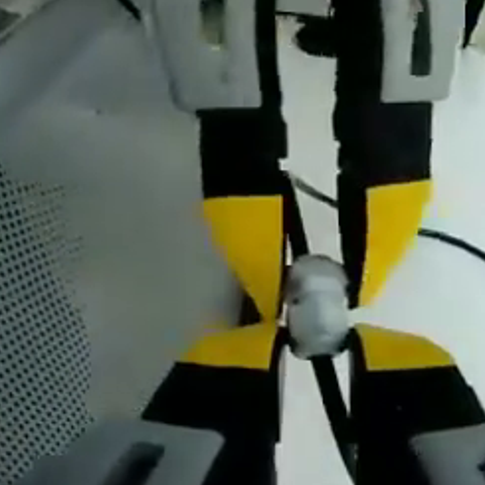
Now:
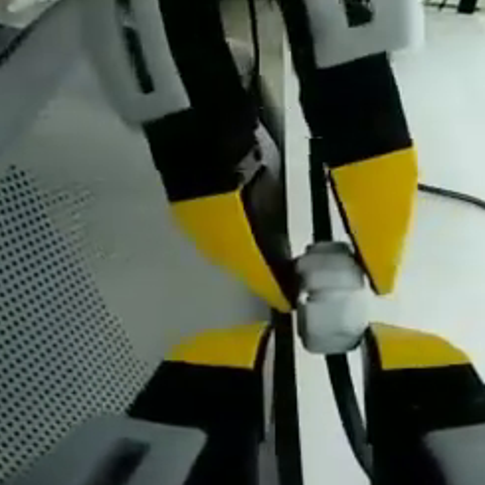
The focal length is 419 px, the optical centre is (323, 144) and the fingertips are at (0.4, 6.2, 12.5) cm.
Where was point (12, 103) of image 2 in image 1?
[9, 89]
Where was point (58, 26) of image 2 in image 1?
[67, 13]
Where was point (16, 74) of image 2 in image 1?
[19, 56]
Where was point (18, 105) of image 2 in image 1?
[14, 92]
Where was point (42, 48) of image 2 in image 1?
[48, 33]
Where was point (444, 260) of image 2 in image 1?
[414, 289]
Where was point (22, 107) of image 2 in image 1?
[17, 95]
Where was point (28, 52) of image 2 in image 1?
[35, 35]
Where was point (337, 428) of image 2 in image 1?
[322, 429]
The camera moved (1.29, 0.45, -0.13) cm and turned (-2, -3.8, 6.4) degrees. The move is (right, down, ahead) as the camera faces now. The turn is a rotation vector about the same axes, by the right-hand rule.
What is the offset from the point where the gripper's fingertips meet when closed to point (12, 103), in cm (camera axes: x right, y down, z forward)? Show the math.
In image 1: (9, 89)
Lens distortion: large, but it mostly cancels out here
Without the rotation = (9, 89) rotated by (2, 3.8, -6.4) degrees = (45, 109)
Shift in x = 45 - 12 = 33 px
Pixels from centre = 45 - 323 = -278 px
Depth = (focal length * move right - pixels from centre * move ahead) / shift = (419 * 1.29 - (-278) * (-0.13)) / 33 = (540.51 - 36.14) / 33 = 504.37 / 33 = 15.3 cm
Right of the camera ~ -14.2 cm
Down from the camera ~ -1.8 cm
From the fingertips = (right, down, depth) - fingertips = (-14.2, -1.8, 15.3) - (0.4, 6.2, 12.5) = (-14.6, -8.0, 2.8) cm
Would closing now pinch that exact spot? no
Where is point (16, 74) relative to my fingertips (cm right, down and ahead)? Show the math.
In image 1: (19, 56)
Lens distortion: large, but it mostly cancels out here
Without the rotation = (19, 56) rotated by (2, 3.8, -6.4) degrees = (50, 77)
Shift in x = 50 - 16 = 34 px
Pixels from centre = 50 - 323 = -273 px
Depth = (focal length * move right - pixels from centre * move ahead) / shift = (419 * 1.29 - (-273) * (-0.13)) / 34 = (540.51 - 35.49) / 34 = 505.02 / 34 = 14.9 cm
Right of the camera ~ -13.7 cm
Down from the camera ~ -3.1 cm
From the fingertips = (right, down, depth) - fingertips = (-13.7, -3.1, 14.9) - (0.4, 6.2, 12.5) = (-14.1, -9.3, 2.4) cm
Would closing now pinch that exact spot? no
